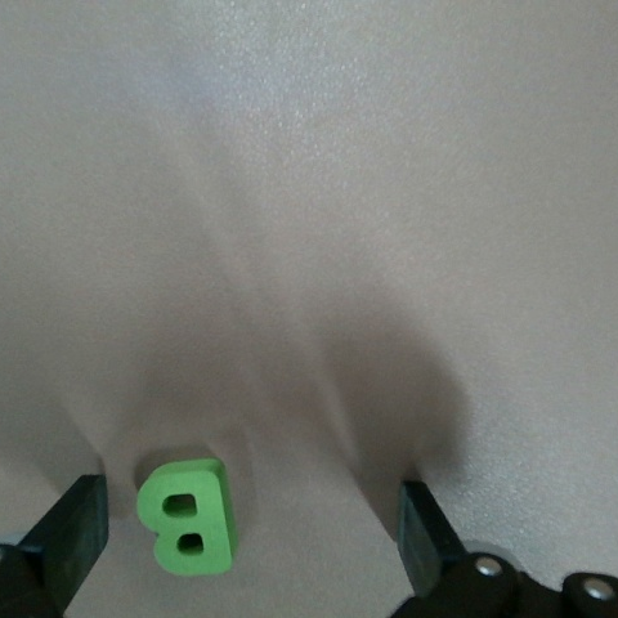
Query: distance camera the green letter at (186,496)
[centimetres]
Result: 14.4 centimetres
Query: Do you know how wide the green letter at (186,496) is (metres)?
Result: 0.024 metres
